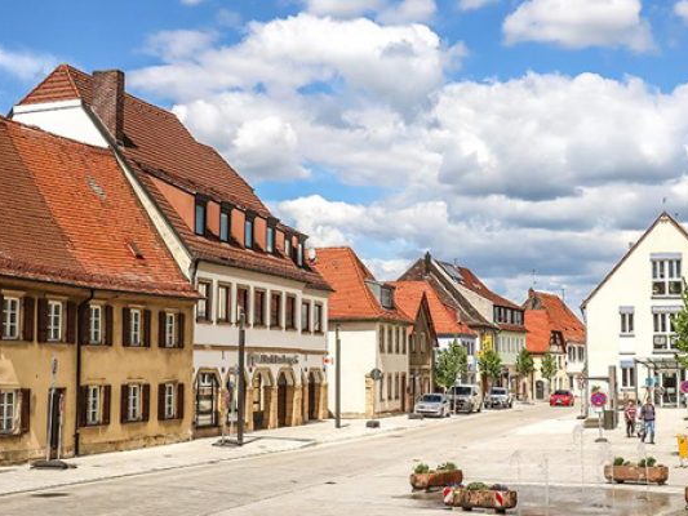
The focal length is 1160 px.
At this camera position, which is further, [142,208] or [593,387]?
[593,387]

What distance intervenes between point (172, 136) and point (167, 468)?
2287 cm

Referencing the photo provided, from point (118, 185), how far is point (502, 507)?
25227 mm

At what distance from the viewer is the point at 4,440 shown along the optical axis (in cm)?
3155

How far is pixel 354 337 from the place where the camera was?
63003 mm

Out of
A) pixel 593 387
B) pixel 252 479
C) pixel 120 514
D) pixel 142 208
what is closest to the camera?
pixel 120 514

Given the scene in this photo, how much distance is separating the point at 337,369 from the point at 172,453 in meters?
13.7

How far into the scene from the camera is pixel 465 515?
21.2 meters

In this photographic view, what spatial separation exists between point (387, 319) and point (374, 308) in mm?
1138

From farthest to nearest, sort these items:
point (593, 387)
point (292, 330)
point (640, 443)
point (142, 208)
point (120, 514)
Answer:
point (593, 387) > point (292, 330) > point (142, 208) > point (640, 443) > point (120, 514)

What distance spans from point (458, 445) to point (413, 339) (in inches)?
1210

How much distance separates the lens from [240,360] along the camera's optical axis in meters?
39.7

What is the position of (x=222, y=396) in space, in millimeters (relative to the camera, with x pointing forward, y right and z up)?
(44548, -4631, -5300)

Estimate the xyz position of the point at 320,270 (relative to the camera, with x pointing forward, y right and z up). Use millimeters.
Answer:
(66607, -1326, -702)

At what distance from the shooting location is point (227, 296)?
150 feet

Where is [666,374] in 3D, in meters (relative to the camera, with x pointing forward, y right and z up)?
(69.72, 19.45, -7.04)

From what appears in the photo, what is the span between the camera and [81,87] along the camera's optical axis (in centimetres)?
4589

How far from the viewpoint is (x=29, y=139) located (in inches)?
1555

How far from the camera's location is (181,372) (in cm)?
4138

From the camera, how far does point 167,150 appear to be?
48891mm

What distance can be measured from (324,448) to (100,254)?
400 inches

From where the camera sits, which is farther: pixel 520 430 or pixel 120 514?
pixel 520 430

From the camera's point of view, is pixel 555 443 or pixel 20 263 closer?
pixel 20 263
